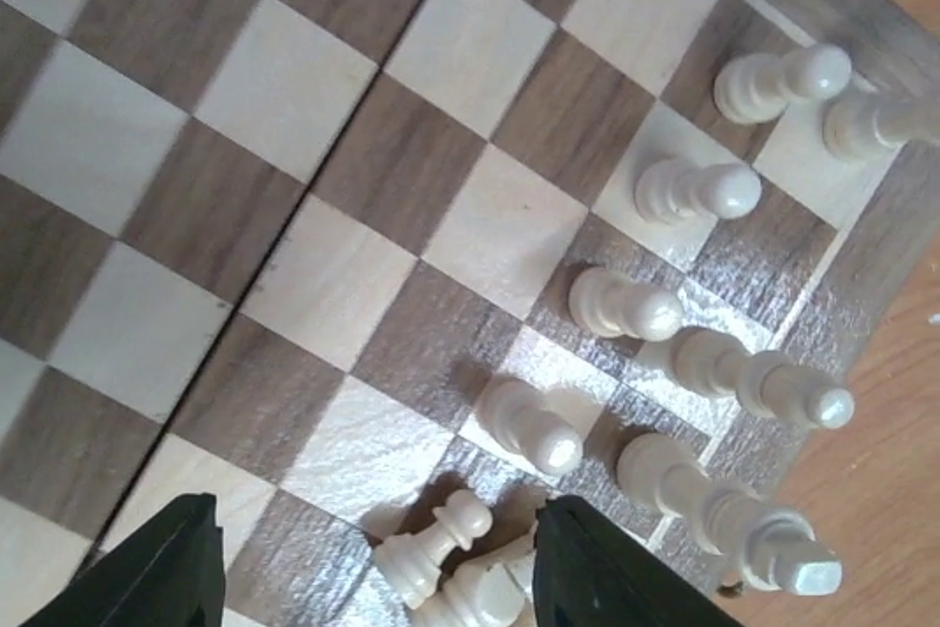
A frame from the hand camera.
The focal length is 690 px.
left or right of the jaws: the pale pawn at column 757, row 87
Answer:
Easy: right.
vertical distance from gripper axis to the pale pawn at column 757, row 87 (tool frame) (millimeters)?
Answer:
Looks like 48 mm up.
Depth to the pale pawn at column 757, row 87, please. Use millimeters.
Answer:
The camera is 152 mm from the pale pawn at column 757, row 87.
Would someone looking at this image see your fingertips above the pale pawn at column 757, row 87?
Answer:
No.
